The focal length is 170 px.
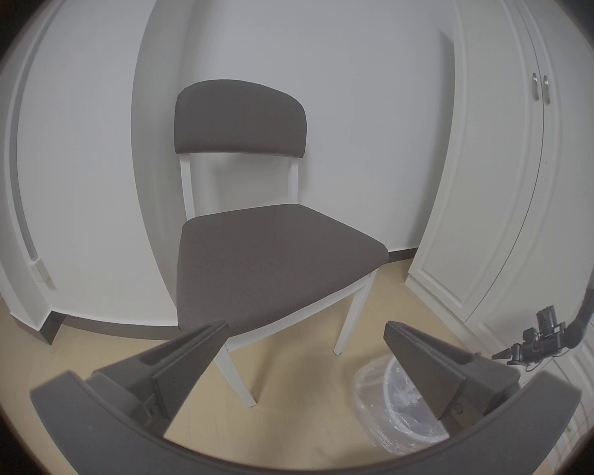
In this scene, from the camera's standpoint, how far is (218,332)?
8.3cm

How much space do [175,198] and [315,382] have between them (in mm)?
755

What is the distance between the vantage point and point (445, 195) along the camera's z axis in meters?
0.589

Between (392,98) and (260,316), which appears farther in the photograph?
(392,98)

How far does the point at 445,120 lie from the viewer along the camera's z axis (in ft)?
2.229

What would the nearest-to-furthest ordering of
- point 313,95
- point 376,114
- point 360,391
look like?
point 360,391, point 313,95, point 376,114

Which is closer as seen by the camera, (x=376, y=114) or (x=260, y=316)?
(x=260, y=316)

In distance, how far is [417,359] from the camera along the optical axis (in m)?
0.052

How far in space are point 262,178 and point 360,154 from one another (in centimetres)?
43.1

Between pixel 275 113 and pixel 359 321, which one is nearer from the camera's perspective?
pixel 275 113

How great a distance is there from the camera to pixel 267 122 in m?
0.428

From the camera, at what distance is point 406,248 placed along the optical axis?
106.2 cm

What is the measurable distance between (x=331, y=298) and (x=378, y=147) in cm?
72.1

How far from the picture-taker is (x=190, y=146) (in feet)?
1.154

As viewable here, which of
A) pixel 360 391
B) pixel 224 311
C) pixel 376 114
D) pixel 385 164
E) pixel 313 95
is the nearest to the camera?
pixel 224 311

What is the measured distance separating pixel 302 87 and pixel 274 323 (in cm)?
72.4

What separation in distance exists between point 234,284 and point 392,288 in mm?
903

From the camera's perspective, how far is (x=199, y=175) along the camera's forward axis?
55.4 cm

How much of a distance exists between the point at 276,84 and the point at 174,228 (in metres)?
0.604

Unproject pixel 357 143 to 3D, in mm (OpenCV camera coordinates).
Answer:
(255, -404, 653)

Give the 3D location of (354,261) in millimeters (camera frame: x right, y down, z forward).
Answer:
(99, 40, 283)

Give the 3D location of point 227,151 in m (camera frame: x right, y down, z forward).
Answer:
(-0.189, -0.231, 0.417)

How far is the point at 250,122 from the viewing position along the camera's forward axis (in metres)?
0.405
